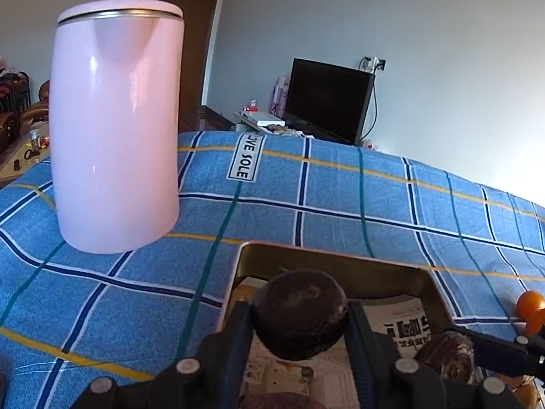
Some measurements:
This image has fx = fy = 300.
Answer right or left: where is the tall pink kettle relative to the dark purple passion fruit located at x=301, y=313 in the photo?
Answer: left
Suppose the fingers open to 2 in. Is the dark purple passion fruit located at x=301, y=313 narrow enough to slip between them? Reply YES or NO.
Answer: YES
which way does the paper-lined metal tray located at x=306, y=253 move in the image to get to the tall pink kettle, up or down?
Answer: up
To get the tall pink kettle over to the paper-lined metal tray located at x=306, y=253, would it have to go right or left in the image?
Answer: right
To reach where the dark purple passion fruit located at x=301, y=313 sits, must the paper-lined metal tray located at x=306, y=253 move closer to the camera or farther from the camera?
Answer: closer
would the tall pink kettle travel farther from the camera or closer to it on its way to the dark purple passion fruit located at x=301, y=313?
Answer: closer
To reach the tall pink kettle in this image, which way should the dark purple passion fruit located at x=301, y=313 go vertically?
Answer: up
